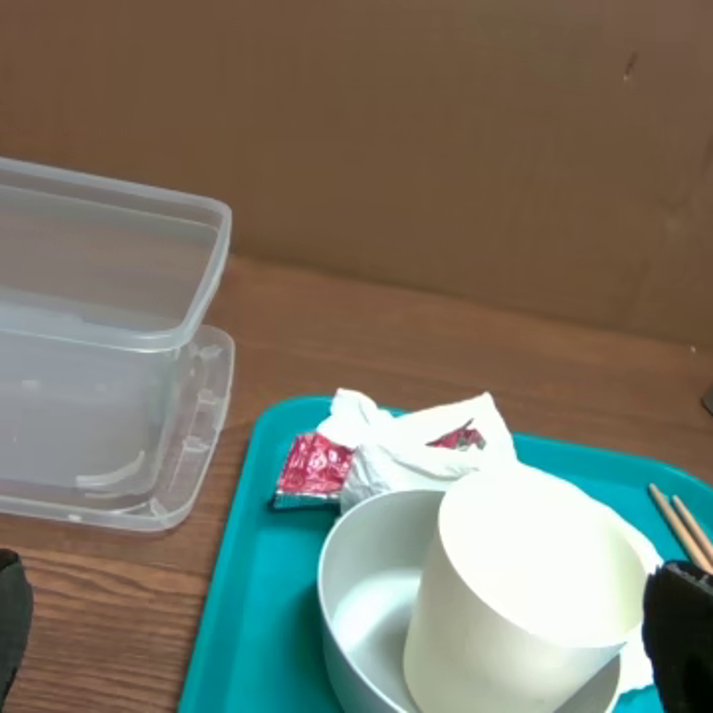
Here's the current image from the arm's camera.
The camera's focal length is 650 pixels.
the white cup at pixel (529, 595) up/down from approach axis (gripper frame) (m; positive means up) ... -0.083
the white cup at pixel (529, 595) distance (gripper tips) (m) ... 0.128
